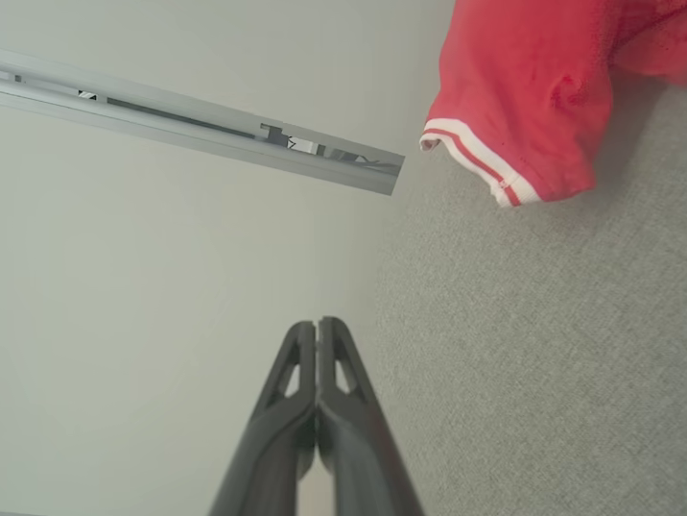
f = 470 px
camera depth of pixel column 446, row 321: 30.9 centimetres
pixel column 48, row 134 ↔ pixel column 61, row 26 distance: 12.3 centimetres
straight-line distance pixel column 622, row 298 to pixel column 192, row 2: 52.9 centimetres
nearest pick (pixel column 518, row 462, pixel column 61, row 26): Pixel column 518, row 462
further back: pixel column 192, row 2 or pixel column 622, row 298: Pixel column 192, row 2
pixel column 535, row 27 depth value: 21.6 centimetres
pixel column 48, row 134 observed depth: 55.7 centimetres
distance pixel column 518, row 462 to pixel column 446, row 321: 10.3 centimetres
